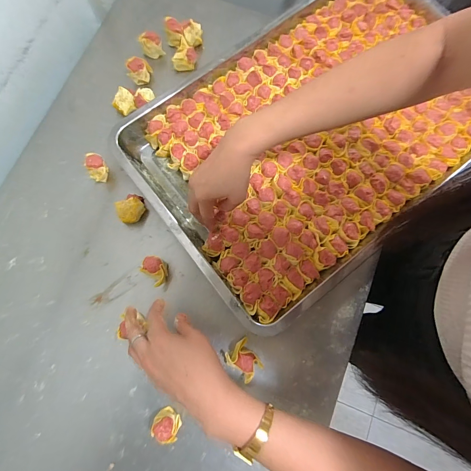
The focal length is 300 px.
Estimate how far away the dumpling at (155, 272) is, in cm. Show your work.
Edge pixels: (144, 258), (166, 282)
True span: about 4.8 cm
Span in the image = sqrt((166 - 144)^2 + (282 - 258)^2) = 33 px
Distance = focal length * true span / span in the image = 300 * 4.8 / 33 = 43.6 cm
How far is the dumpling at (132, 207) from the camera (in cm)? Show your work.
Edge pixels: (115, 209), (146, 209)
True span: about 4.9 cm
Span in the image = 146 - 115 = 31 px
Distance = focal length * true span / span in the image = 300 * 4.9 / 31 = 47.4 cm
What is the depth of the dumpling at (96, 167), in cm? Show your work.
Edge pixels: (89, 152), (104, 182)
True span: about 5.4 cm
Span in the image = sqrt((104 - 89)^2 + (182 - 152)^2) = 34 px
Distance = focal length * true span / span in the image = 300 * 5.4 / 34 = 47.6 cm
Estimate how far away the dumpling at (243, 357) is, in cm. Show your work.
Edge pixels: (225, 352), (251, 381)
True span: about 5.4 cm
Span in the image = sqrt((251 - 225)^2 + (381 - 352)^2) = 39 px
Distance = focal length * true span / span in the image = 300 * 5.4 / 39 = 41.5 cm
